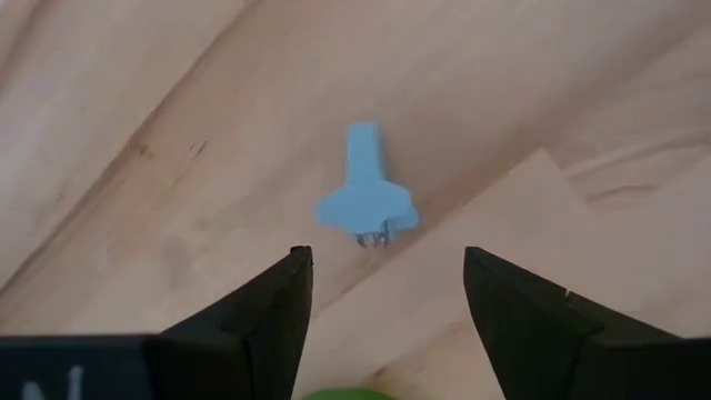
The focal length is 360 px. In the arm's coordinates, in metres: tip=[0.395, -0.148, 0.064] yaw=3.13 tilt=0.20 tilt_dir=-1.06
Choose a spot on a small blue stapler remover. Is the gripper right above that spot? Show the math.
Small blue stapler remover: pixel (367, 190)
Spot straight below the gripper: (393, 217)
Offset right in the picture ~ -0.009 m
Offset up in the picture ~ 0.020 m
Picture right, in the arm's axes = (cos(yaw), sin(yaw)) = (cos(3.13), sin(3.13)) = (-1.000, 0.012)
Picture up, in the arm's axes = (-sin(yaw), cos(yaw)) = (-0.012, -1.000)
Move = offset right * picture right + offset up * picture up = -0.009 * (-1.000, 0.012) + 0.020 * (-0.012, -1.000) = (0.009, -0.020) m
Goal = tip + move = (0.395, -0.148) + (0.009, -0.020) = (0.404, -0.168) m
Length of the move = sqrt(0.009**2 + (-0.020)**2) = 0.022 m
Lined up (within 0.02 m)? 0.022 >= 0.02, so no
